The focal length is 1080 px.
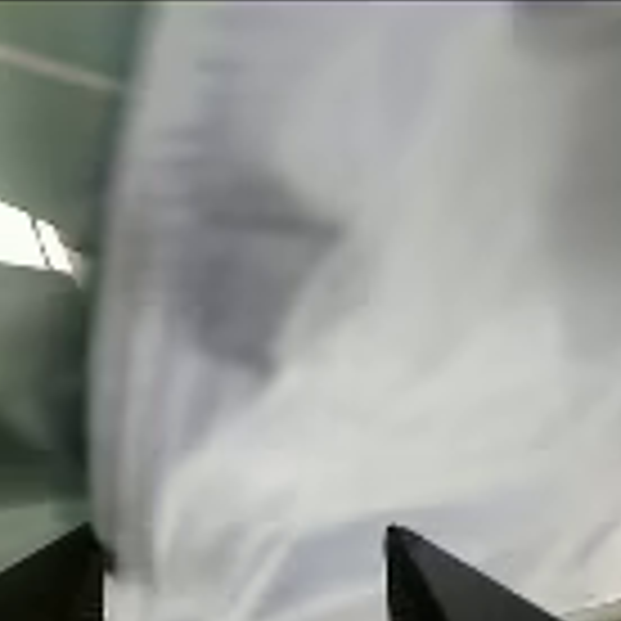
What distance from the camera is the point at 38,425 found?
0.15 m

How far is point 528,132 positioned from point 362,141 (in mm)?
32

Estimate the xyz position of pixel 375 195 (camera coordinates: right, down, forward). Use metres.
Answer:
(0.009, -0.016, 0.156)

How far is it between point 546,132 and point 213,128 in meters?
0.06

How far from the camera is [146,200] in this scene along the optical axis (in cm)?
13.4

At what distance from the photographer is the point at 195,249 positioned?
0.14 meters

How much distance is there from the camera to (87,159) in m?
0.12

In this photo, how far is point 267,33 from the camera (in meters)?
0.13

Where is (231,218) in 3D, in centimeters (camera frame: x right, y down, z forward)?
(-1.0, -1.2, 14.4)

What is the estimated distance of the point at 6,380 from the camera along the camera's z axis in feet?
0.47

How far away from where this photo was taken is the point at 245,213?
5.68 inches

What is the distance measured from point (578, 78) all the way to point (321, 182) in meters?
0.04

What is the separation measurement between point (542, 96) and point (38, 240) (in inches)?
3.01

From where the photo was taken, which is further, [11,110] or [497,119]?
[497,119]

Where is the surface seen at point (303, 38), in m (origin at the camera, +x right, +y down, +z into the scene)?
(-0.001, -0.032, 0.129)

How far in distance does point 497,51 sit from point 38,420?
81 millimetres

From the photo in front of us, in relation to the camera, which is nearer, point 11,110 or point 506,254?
point 11,110

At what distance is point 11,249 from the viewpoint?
5.03 inches

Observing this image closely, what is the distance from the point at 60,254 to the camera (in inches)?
5.21

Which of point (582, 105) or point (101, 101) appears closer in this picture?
point (101, 101)
